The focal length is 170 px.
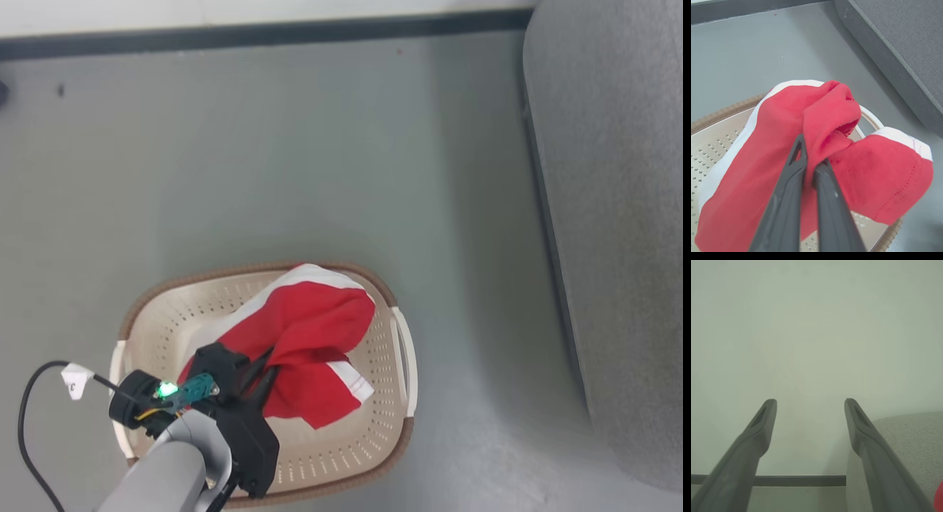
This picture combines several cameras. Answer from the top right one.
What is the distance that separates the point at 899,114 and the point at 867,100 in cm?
9.8

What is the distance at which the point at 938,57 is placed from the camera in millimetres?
328

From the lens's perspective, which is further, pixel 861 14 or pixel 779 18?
pixel 779 18

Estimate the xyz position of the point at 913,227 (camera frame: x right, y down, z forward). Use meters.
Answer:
(0.207, 0.219, 0.362)

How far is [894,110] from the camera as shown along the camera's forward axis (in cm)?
48.9

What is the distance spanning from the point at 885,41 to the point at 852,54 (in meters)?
0.13

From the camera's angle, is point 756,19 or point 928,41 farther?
point 756,19

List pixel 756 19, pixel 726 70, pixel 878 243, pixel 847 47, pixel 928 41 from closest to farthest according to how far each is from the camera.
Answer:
pixel 878 243 → pixel 928 41 → pixel 726 70 → pixel 756 19 → pixel 847 47

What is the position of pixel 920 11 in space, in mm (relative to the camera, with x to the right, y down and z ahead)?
(191, -211, 324)

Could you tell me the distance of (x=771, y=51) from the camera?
0.44 metres

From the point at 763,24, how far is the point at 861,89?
317mm

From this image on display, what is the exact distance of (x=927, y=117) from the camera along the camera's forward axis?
392 mm

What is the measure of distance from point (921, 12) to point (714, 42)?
17.33 inches

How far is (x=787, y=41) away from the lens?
1.519 ft

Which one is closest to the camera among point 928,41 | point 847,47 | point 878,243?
point 878,243

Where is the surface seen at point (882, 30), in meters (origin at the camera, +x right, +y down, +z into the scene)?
(0.145, -0.212, 0.390)

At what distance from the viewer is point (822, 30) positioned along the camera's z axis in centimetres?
51.5

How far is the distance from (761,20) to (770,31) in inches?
1.62

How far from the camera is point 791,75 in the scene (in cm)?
43.4

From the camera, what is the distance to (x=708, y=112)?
0.34 metres

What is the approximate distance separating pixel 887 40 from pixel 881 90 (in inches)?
5.67

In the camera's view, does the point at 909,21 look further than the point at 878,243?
Yes

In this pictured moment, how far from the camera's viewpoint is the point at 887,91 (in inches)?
19.99
